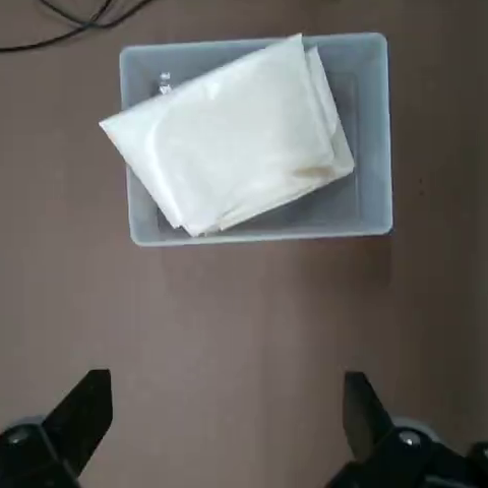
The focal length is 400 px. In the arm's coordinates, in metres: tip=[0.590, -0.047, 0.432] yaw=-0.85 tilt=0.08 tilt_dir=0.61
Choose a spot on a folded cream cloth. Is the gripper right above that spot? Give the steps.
Folded cream cloth: pixel (229, 138)
Where the gripper would land: (247, 270)
Gap right in the picture: about -0.019 m
Gap up in the picture: about 0.169 m
Picture right, in the arm's axes = (cos(yaw), sin(yaw)) = (cos(-0.85), sin(-0.85)) = (0.660, -0.751)
Picture up, in the arm's axes = (-sin(yaw), cos(yaw)) = (0.751, 0.660)
Move = gap right * picture right + gap up * picture up = -0.019 * (0.660, -0.751) + 0.169 * (0.751, 0.660) = (0.114, 0.126) m
Goal = tip + move = (0.590, -0.047) + (0.114, 0.126) = (0.704, 0.079) m
Distance to move = sqrt(0.114^2 + 0.126^2) = 0.170 m
Lined up (within 0.02 m)? 0.170 >= 0.02, so no
